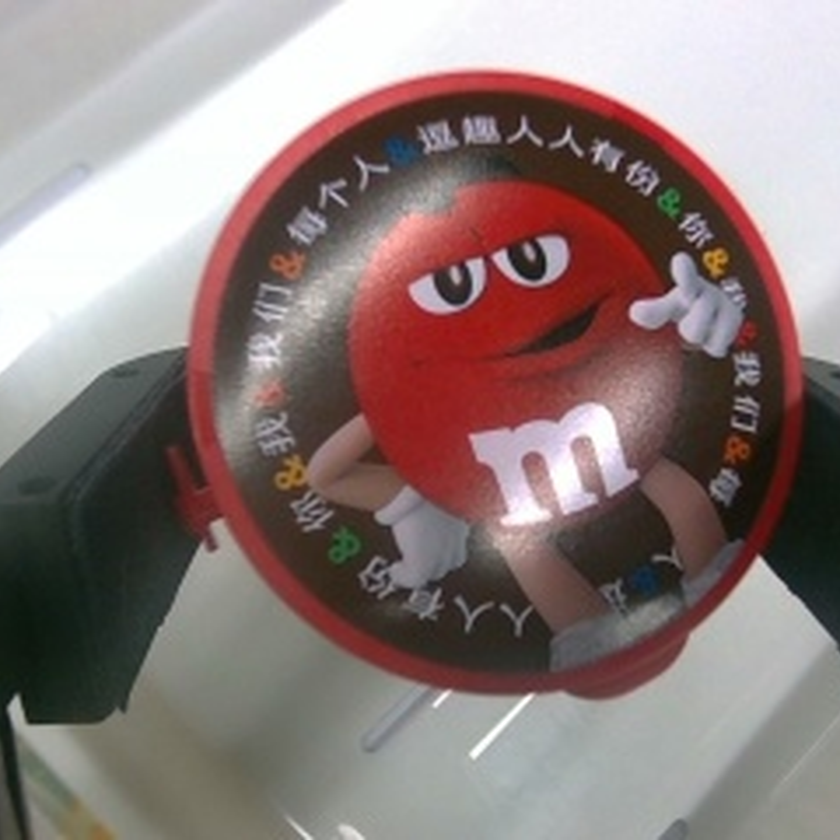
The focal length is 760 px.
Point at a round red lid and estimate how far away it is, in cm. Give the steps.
Pixel: (495, 376)
Endpoints: (483, 687), (506, 75)
Size in the image = sqrt((506 - 483)^2 + (687 - 75)^2) = 612 px
Physical size ≈ 5.8 cm
Distance = focal length * physical size / size in the image = 760 * 5.8 / 612 = 7.2 cm
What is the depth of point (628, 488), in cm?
7.0
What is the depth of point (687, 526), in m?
0.071
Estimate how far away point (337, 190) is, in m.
0.071
